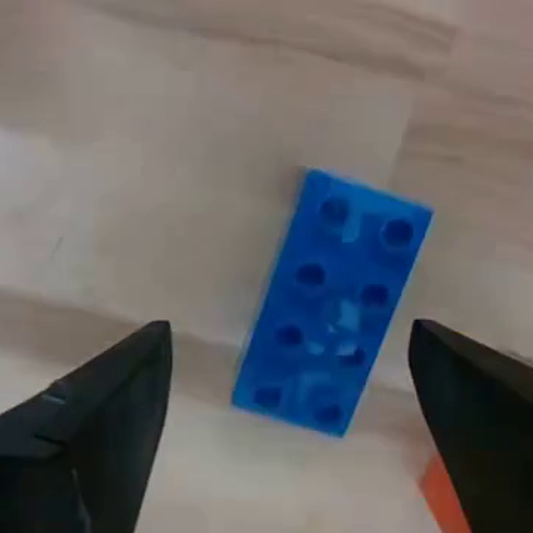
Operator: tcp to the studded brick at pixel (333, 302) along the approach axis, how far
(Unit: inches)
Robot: 0.4 inches forward.
